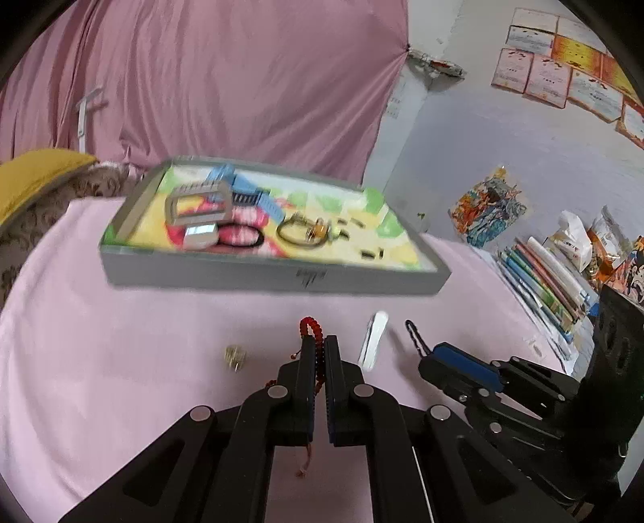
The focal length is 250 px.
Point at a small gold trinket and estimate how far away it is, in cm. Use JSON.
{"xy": [234, 356], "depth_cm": 14.5}
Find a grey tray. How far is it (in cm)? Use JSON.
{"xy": [274, 274], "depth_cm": 18.1}
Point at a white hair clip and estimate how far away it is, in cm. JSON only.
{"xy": [374, 338], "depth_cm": 19.4}
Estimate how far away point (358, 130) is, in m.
1.102
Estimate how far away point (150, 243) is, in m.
0.183
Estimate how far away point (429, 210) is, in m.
1.137
